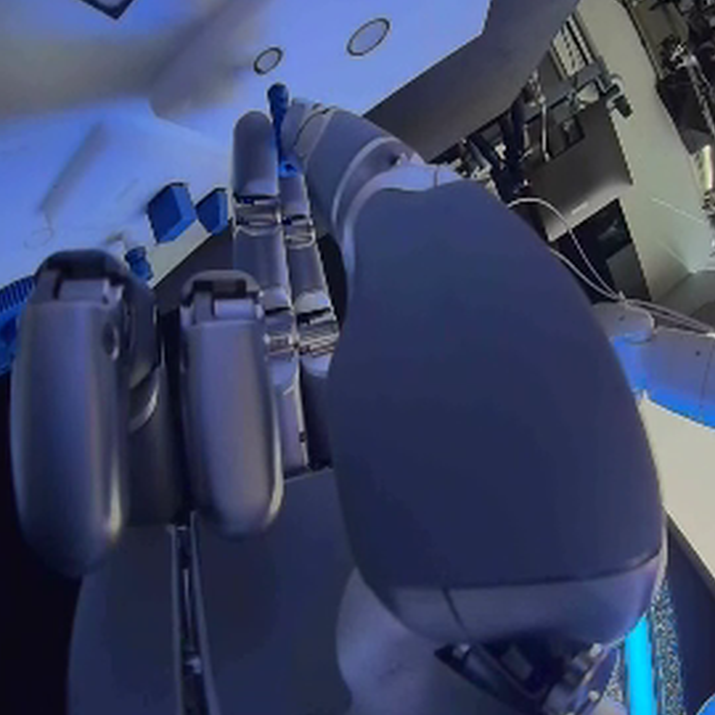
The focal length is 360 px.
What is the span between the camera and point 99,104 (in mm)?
87

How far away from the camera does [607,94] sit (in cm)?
110.4

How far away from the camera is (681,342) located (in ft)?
1.15

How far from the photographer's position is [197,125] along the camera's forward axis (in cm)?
12.6

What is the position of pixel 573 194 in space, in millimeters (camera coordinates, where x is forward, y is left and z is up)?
(1244, -908, 506)

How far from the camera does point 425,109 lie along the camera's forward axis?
314 millimetres

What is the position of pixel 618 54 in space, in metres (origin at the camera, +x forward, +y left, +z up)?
(1.953, -2.182, 1.871)

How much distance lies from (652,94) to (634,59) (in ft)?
0.97

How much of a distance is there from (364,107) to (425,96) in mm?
101

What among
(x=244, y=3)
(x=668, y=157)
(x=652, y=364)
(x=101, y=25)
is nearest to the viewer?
(x=101, y=25)

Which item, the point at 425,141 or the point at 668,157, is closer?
the point at 425,141

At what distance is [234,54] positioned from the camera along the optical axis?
9.9 cm

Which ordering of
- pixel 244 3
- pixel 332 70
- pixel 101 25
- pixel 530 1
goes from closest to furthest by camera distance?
pixel 101 25, pixel 244 3, pixel 332 70, pixel 530 1

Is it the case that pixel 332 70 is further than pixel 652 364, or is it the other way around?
pixel 652 364

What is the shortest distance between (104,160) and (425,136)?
39.6 centimetres

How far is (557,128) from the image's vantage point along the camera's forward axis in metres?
1.20

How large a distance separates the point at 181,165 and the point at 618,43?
342.8 centimetres

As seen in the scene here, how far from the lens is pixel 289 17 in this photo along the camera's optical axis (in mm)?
96

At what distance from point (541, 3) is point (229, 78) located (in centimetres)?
26.5

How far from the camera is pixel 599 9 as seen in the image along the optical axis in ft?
6.03

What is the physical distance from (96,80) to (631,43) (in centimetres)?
352.3

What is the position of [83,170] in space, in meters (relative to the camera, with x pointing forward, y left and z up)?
(0.106, 0.109, 0.052)
